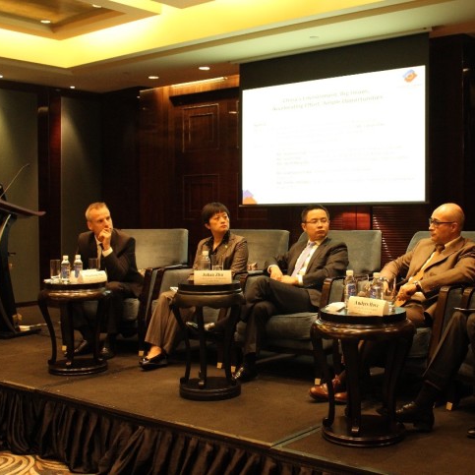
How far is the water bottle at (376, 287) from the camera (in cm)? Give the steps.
Opposite edges: (378, 272), (376, 299)
True size ≈ 11.5 cm
Size in the image = √((378 − 376)² + (299 − 272)²) = 27 px
Focal length ≈ 700 px
Distance = focal length × true size / size in the image = 700 × 11.5 / 27 = 298.1 cm
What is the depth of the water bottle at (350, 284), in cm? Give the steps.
Opposite edges: (347, 270), (347, 303)
True size ≈ 14.5 cm
Size in the image = 303 − 270 = 33 px
Distance = focal length × true size / size in the image = 700 × 14.5 / 33 = 307.6 cm
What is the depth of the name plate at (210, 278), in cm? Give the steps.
Opposite edges: (192, 277), (232, 277)
True size ≈ 20.7 cm
Size in the image = 232 − 192 = 40 px
Distance = focal length × true size / size in the image = 700 × 20.7 / 40 = 362.2 cm
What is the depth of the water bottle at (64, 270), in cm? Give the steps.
Opposite edges: (65, 255), (64, 282)
True size ≈ 16.5 cm
Size in the image = √((65 − 64)² + (282 − 255)²) = 27 px
Distance = focal length × true size / size in the image = 700 × 16.5 / 27 = 427.8 cm
